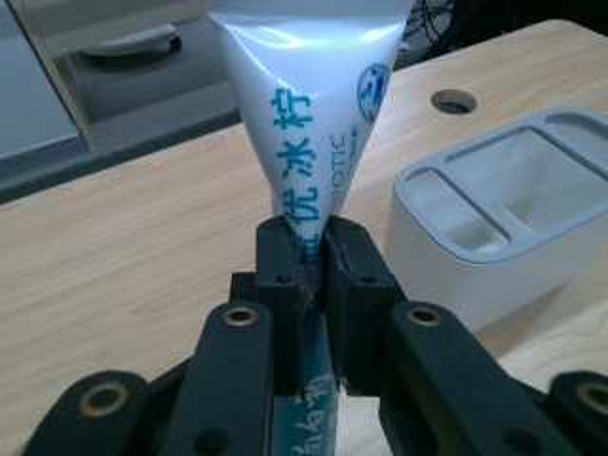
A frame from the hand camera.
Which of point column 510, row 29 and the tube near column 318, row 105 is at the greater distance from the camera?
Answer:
point column 510, row 29
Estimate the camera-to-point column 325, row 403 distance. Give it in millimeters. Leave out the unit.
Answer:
107
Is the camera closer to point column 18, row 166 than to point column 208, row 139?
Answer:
No.
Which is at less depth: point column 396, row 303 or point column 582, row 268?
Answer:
point column 396, row 303
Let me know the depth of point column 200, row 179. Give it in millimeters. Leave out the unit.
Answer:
403
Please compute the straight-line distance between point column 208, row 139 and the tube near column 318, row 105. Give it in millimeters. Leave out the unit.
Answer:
378
